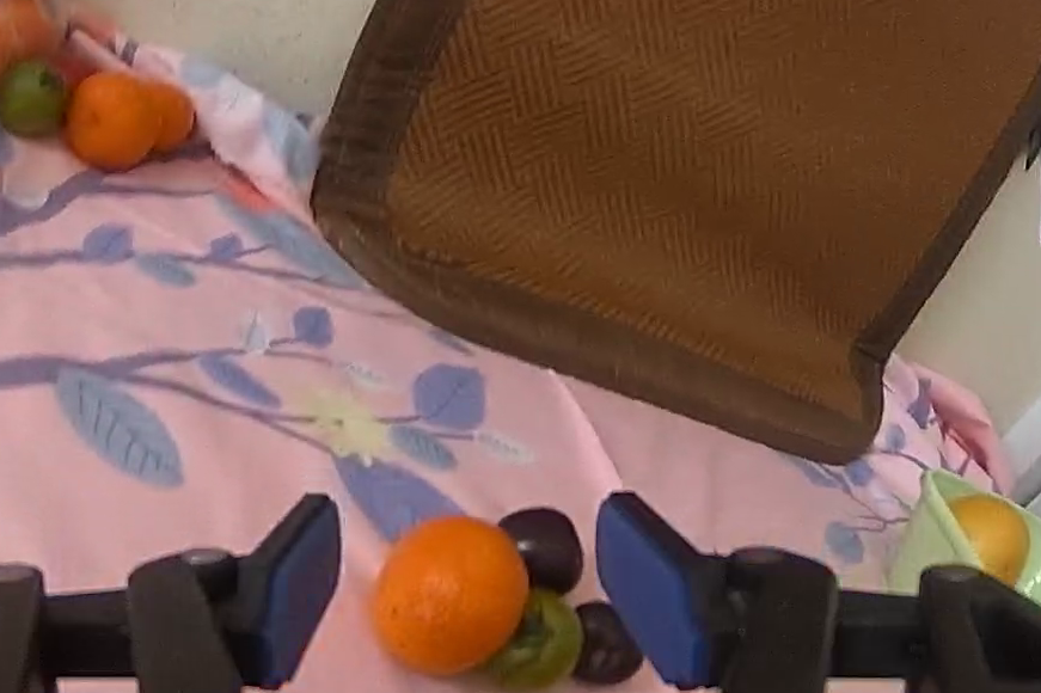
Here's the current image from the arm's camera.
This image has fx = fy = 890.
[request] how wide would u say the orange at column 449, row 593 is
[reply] Probably around 3.6cm.
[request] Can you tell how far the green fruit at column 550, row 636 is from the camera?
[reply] 21.9cm from the camera.
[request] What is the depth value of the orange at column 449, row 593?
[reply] 20.2cm from the camera.
